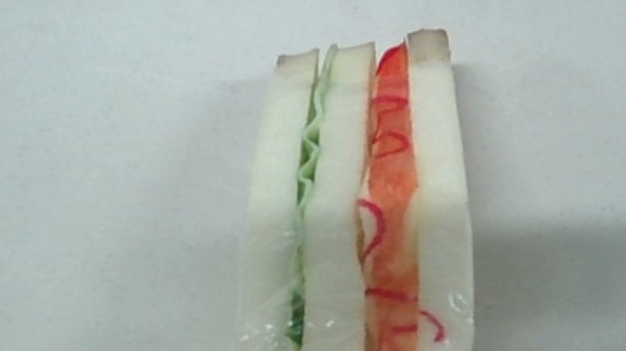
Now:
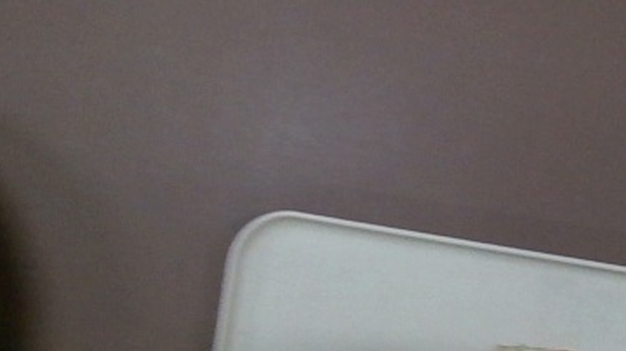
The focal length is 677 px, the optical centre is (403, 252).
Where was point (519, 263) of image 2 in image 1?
out of view
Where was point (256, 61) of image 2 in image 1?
out of view
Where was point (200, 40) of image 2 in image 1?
out of view
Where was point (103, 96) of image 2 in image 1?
out of view
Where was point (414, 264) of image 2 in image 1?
out of view
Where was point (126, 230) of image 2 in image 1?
out of view
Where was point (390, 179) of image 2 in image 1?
out of view
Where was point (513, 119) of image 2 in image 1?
out of view
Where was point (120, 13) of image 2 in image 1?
out of view
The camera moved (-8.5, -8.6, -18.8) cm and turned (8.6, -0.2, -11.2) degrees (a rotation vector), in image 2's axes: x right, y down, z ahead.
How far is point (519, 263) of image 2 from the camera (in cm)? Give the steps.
Same point in image 1: out of view, so can't triangulate
Depth by eye ≈ 40.1 cm
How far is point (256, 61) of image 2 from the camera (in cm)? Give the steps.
Same point in image 1: out of view, so can't triangulate
Depth by eye ≈ 39.7 cm
